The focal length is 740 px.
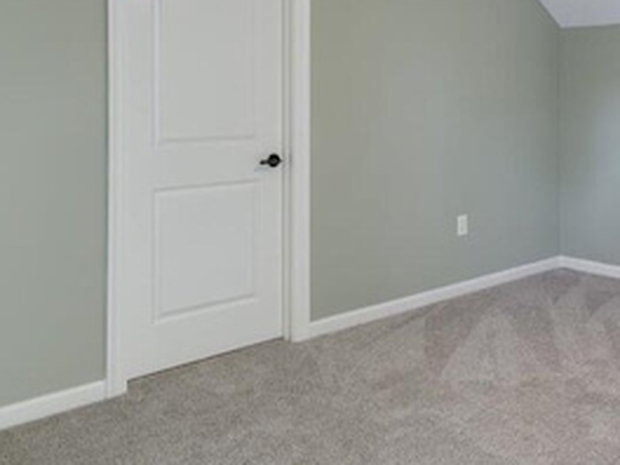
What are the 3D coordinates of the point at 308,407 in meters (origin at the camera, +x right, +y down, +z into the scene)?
(0.02, 0.68, 3.13)

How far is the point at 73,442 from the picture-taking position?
3017 millimetres

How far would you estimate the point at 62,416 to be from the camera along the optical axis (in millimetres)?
3253

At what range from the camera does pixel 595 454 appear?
2.51 metres

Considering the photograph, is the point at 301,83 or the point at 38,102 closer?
the point at 38,102

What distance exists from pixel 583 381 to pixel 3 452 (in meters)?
2.19

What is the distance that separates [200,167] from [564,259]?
9.11 ft

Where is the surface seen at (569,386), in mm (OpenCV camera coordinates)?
(1101, 656, 3093)

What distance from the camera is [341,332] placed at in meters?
4.01

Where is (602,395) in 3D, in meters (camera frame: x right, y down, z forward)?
(1.20, 0.68, 2.97)

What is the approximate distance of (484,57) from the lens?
14.7ft

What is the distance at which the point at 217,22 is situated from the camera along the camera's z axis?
11.5 ft

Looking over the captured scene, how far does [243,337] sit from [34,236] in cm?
111

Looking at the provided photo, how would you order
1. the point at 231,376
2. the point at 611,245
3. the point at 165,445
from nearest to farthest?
the point at 165,445, the point at 231,376, the point at 611,245

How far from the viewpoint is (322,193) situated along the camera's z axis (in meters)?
3.91

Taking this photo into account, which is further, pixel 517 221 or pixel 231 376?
pixel 517 221

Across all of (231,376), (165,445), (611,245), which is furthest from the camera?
(611,245)

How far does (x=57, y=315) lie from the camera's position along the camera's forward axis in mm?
3262

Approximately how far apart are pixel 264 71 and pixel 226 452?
1.75 m

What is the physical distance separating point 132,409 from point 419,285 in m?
1.74

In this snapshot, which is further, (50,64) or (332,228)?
(332,228)

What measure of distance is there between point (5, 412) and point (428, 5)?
278cm

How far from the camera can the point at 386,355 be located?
3.62 m
